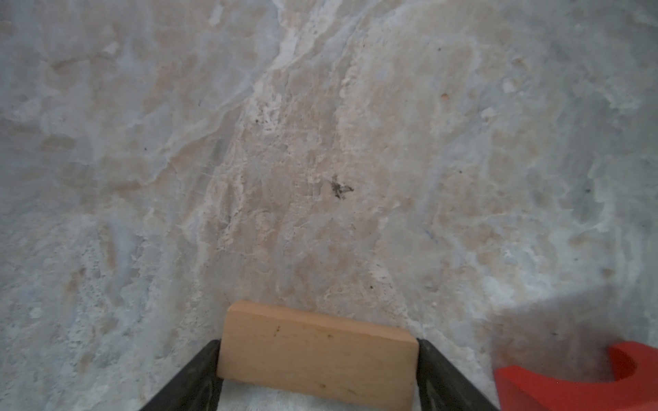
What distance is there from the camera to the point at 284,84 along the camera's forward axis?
0.364 ft

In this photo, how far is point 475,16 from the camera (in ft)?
0.367

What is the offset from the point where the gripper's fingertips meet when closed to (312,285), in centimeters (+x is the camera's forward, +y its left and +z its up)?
(0.9, 0.2, 2.3)

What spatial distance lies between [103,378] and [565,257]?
8.38 inches

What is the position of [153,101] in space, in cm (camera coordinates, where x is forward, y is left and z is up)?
(11.1, 7.9, 5.4)

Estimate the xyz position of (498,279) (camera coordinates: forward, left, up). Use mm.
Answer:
(103, -80, -25)

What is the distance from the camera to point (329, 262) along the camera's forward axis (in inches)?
4.10

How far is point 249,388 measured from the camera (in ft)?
0.331

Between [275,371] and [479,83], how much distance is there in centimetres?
14.7

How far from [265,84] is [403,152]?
0.073 meters

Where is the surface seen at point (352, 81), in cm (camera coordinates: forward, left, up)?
(11.0, -1.6, 6.2)

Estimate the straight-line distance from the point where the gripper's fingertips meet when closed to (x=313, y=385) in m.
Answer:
0.012

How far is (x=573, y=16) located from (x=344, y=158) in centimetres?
12.7

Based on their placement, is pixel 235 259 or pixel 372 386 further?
pixel 235 259

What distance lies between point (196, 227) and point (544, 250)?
15.8 centimetres

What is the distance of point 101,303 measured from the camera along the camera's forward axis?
105 millimetres

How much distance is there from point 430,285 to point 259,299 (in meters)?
0.076

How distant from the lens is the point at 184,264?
0.105 meters

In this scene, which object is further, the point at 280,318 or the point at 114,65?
the point at 114,65

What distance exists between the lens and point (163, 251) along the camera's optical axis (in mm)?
106

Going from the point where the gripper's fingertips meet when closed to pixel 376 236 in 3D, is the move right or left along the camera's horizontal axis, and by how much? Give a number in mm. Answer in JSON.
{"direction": "right", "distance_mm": 27}

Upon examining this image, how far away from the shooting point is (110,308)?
0.105 metres

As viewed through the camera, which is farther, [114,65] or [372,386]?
[114,65]

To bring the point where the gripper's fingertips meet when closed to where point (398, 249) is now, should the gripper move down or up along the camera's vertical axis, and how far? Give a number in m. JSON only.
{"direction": "up", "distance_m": 0.038}

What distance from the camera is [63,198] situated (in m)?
0.109
